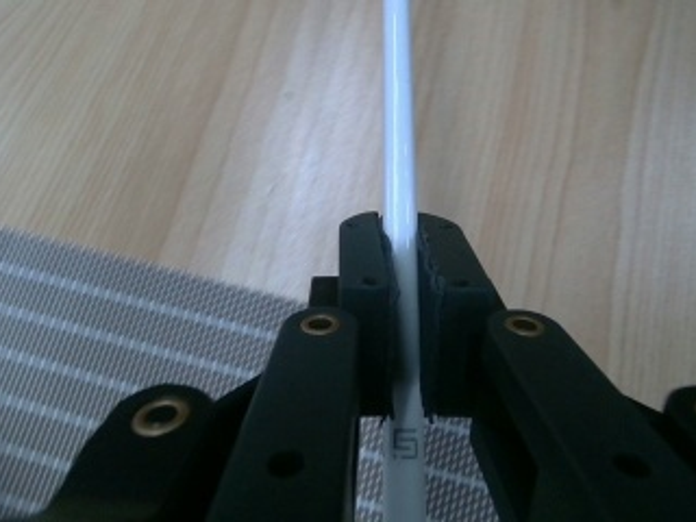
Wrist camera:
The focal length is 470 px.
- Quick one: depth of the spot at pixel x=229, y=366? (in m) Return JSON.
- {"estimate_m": 0.143}
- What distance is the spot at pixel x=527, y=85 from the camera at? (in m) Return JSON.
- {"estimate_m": 0.158}
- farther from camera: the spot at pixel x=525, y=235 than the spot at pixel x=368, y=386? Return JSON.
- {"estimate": true}
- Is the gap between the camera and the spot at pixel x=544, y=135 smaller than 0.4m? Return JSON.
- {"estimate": true}
